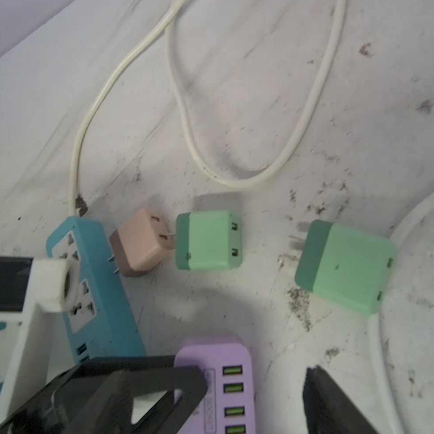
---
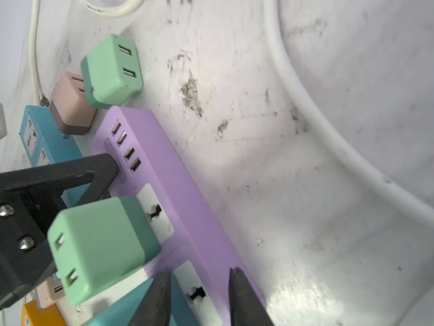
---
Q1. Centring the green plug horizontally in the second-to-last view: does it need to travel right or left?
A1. Left.

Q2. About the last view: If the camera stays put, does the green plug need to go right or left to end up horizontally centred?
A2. Right.

